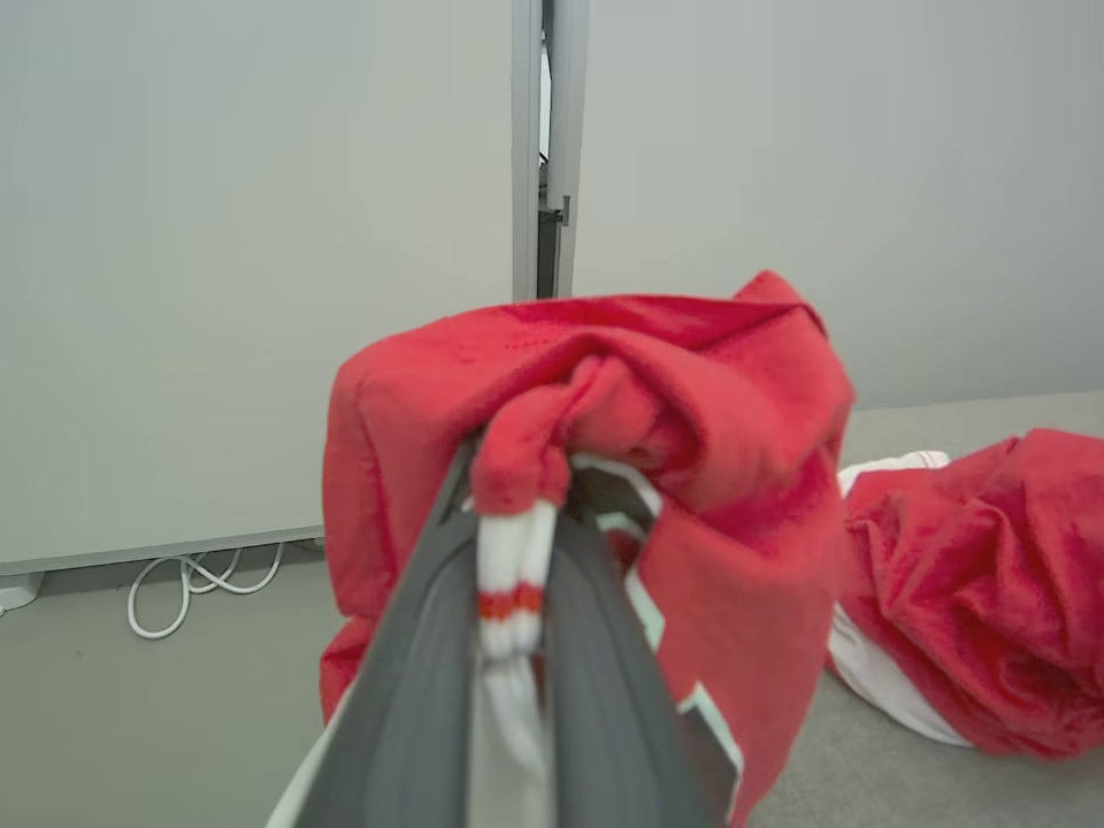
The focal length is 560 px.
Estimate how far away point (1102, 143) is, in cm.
75.9
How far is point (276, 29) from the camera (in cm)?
52.9
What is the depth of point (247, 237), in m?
0.608
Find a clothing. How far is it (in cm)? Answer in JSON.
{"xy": [1050, 590], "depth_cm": 17.9}
